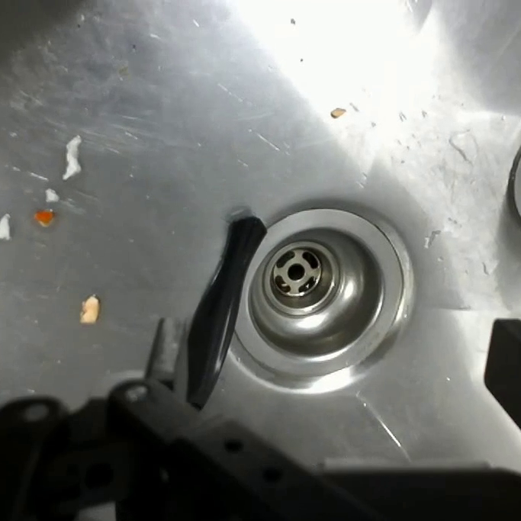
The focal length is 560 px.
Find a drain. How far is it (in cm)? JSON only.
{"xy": [326, 296], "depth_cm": 36.6}
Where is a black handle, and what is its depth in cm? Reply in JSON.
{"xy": [213, 321], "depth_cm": 34.2}
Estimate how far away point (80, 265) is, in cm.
31.8
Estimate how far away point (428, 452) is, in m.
0.406
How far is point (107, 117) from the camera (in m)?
0.297
